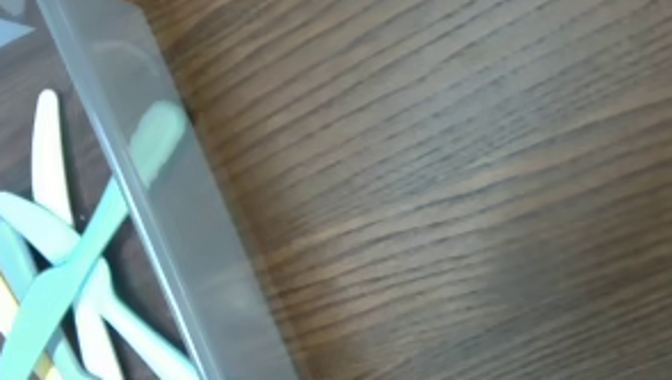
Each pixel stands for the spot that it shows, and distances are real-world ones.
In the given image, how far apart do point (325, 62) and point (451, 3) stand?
0.216 feet

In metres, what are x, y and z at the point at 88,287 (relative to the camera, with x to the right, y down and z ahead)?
(-0.123, 0.049, 0.385)

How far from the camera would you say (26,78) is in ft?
1.31

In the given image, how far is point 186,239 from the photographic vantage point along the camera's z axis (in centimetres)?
30.9

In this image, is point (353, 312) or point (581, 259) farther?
point (353, 312)

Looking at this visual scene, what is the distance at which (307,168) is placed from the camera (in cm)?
36.4

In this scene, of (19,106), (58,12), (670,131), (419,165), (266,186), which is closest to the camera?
(58,12)

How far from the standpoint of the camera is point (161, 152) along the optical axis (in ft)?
1.06

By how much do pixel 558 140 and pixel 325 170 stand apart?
0.11 metres

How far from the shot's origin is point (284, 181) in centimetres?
36.8

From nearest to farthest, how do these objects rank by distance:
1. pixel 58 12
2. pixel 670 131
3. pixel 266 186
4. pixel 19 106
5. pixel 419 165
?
1. pixel 58 12
2. pixel 670 131
3. pixel 419 165
4. pixel 266 186
5. pixel 19 106

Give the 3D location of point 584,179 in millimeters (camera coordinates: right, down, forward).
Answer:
(113, -5, 327)

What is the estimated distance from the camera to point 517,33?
330 millimetres

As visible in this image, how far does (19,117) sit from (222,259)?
0.15 m

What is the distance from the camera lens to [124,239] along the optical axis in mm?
390

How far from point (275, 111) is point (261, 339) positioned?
0.359 feet

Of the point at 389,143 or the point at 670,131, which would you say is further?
the point at 389,143

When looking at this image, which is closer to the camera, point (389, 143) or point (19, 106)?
point (389, 143)

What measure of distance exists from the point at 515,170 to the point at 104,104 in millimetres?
177

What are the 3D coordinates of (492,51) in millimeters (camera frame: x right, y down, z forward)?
(72, -63, 334)

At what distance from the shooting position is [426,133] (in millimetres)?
346

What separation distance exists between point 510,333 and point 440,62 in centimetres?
13.0

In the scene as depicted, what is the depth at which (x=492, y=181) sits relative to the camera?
1.112ft
